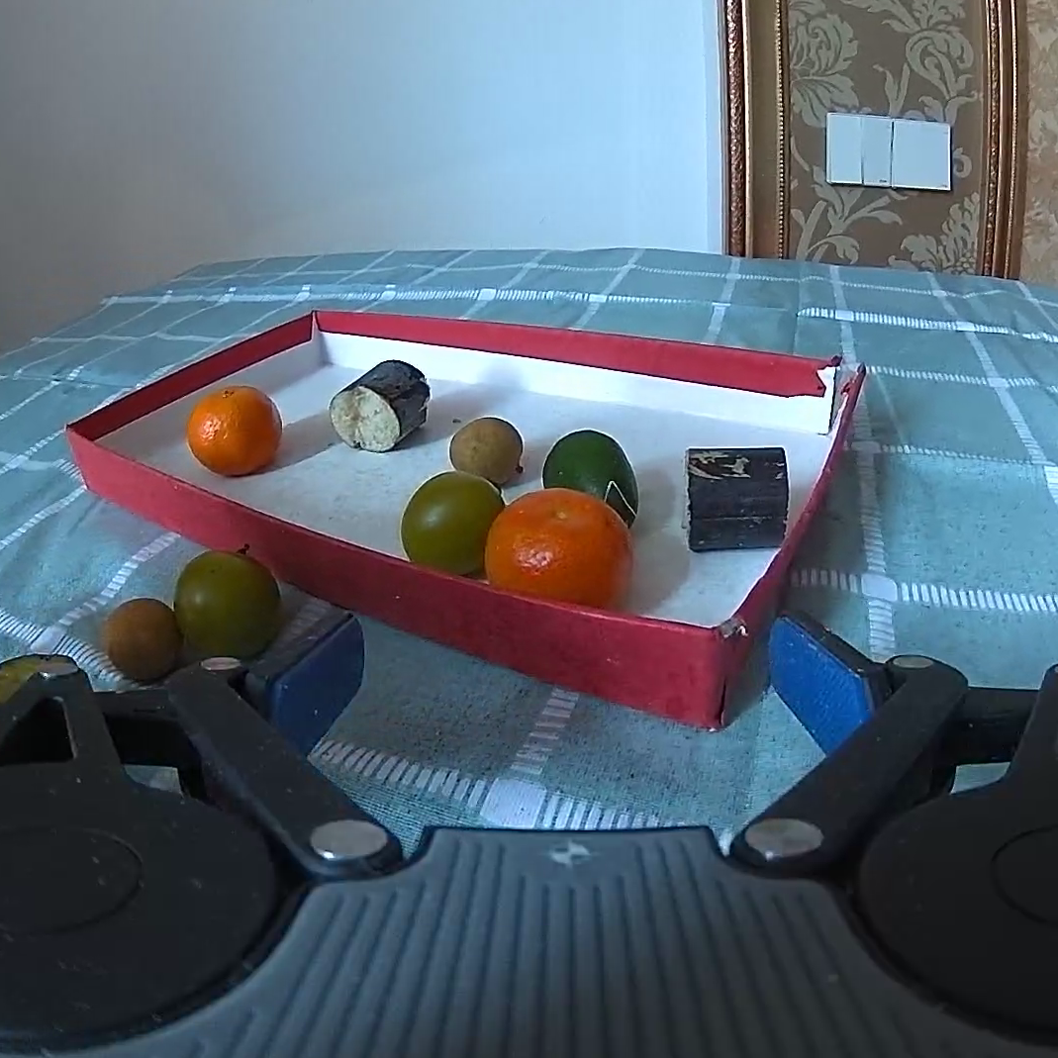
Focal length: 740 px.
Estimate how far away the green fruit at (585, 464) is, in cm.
26.5
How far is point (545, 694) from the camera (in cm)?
19.6
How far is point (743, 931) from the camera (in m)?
0.04
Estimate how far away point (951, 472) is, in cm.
29.3
